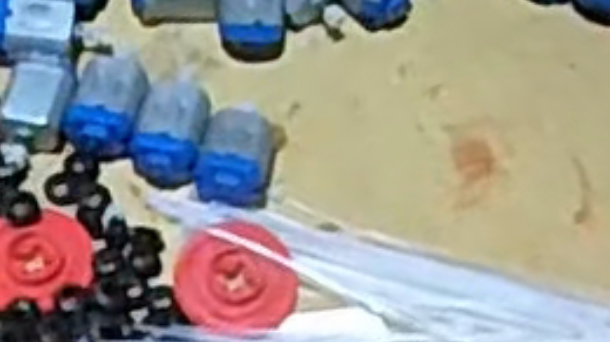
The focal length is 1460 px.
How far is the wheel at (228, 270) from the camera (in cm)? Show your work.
Edges: (171, 286), (300, 286)
Physical span ≈ 3.5 cm
Span in pixels = 300 - 171 = 129 px
Depth = focal length * physical span / span in pixels = 1460 * 3.5 / 129 = 39.6 cm
